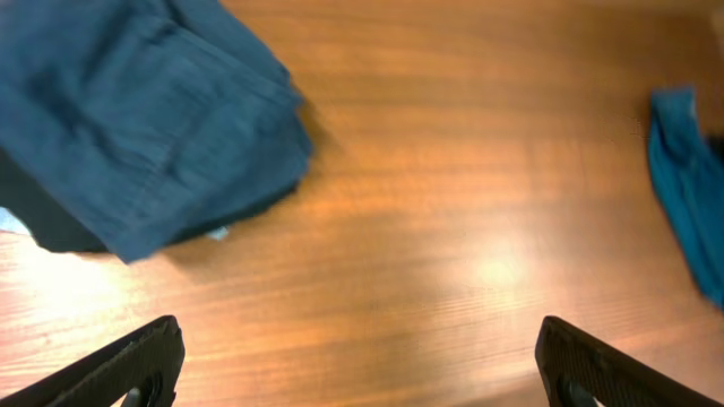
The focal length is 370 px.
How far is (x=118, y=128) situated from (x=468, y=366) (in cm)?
46.4

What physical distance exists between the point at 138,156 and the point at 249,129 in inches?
3.69

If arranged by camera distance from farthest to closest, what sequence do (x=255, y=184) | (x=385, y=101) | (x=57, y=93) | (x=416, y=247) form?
1. (x=385, y=101)
2. (x=416, y=247)
3. (x=255, y=184)
4. (x=57, y=93)

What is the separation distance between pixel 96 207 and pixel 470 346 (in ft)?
1.436

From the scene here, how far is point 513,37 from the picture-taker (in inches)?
24.42

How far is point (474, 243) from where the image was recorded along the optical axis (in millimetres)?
514

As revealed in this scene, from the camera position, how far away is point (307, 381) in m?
0.413

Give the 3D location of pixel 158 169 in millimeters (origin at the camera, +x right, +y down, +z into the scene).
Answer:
(-165, -28, 295)

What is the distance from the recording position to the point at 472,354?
47.7 cm

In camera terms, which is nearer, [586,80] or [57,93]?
[57,93]

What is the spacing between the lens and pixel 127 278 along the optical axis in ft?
1.259

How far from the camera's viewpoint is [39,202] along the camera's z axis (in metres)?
0.299

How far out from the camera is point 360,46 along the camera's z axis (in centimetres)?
52.8

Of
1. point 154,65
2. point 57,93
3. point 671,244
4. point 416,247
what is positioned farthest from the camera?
point 671,244

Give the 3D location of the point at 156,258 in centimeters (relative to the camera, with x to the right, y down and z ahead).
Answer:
(-22.4, 5.9, 39.6)

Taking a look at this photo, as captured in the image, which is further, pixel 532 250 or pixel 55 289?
pixel 532 250

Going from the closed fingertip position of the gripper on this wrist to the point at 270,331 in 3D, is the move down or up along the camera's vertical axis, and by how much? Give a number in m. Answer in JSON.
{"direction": "down", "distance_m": 0.111}

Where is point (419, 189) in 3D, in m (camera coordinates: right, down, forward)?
(0.077, -0.020, 0.507)

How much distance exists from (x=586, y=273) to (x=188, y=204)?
22.08 inches

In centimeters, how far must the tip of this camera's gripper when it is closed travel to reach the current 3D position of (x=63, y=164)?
27.6

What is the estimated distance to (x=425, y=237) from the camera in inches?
19.43

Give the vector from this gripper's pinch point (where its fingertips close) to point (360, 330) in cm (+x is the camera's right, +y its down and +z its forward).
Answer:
(-0.2, 11.9, 34.7)

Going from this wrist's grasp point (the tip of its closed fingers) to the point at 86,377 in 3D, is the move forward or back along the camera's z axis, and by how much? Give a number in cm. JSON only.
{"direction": "back", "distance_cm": 3.2}

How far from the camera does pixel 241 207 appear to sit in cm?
36.6

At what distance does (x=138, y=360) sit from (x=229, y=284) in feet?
1.164

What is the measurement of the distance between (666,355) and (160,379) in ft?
2.437
